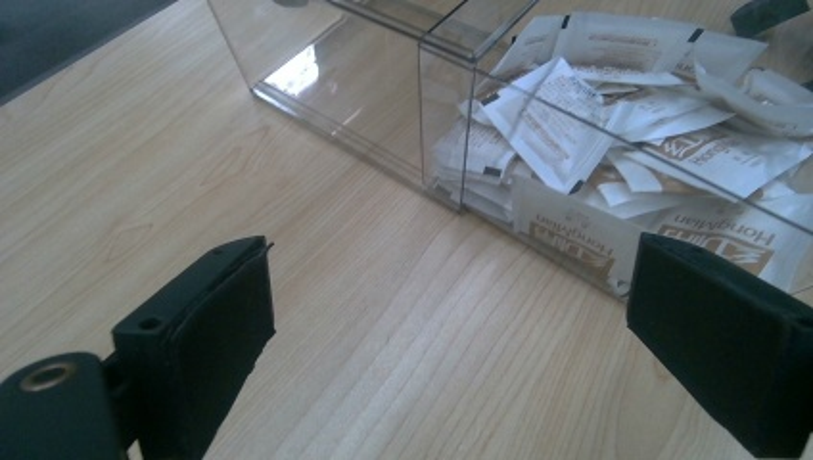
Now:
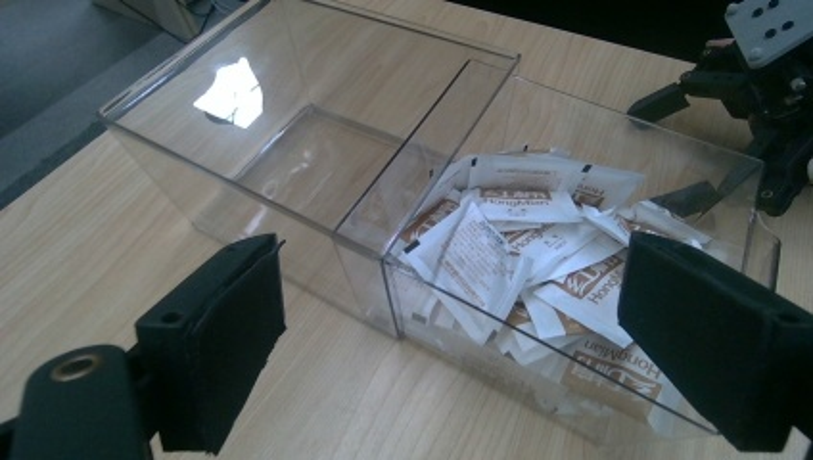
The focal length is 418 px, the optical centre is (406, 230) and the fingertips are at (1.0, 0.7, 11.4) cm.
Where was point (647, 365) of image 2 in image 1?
[755, 232]
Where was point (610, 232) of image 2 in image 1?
[719, 98]
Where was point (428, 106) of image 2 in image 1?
out of view
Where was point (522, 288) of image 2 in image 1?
[613, 145]
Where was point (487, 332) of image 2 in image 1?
[572, 183]
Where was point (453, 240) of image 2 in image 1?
[538, 93]
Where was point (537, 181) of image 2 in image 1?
[632, 55]
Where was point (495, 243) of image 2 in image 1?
[586, 97]
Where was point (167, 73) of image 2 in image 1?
out of view
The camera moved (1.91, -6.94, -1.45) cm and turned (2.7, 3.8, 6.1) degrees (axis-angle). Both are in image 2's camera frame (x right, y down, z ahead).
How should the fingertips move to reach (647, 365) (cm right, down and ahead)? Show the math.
Same point in image 1: (755, 232)
Lens distortion: small
Corrected for the turn = (755, 232) rotated by (-2.7, -3.8, -6.1) degrees = (710, 217)
Shift in y = 217 - 365 = -148 px
Pixels from centre = 217 - 230 = -13 px
Depth = (focal length * move down - pixels from centre * move ahead) / shift = (418 * (-6.94) - (-13) * (-1.45)) / (-148) = (-2900.92 - 18.85) / (-148) = -2919.77 / (-148) = 19.7 cm
Right of the camera = (x - centre x) * depth / focal length = (647 - 406) * 19.7 / 418 = 11.4 cm
Down from the camera = (y - centre y) * depth / focal length = (365 - 230) * 19.7 / 418 = 6.4 cm
From the fingertips = (right, down, depth) - fingertips = (11.4, 6.4, 19.7) - (1.0, 0.7, 11.4) = (10.4, 5.7, 8.3) cm
Would the fingertips close on that exact spot? no
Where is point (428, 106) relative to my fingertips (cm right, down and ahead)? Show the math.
Same point in image 1: out of view, so can't triangulate
Depth by eye ~ 31.5 cm
Right of the camera = (x - centre x) * depth / focal length = (428 - 406) * 31.5 / 418 = 1.7 cm
Down from the camera = (y - centre y) * depth / focal length = (106 - 230) * 31.5 / 418 = -9.3 cm
From the fingertips = (right, down, depth) - fingertips = (1.7, -9.3, 31.5) - (1.0, 0.7, 11.4) = (0.7, -10.0, 20.1) cm
Would the fingertips close on that exact spot? no
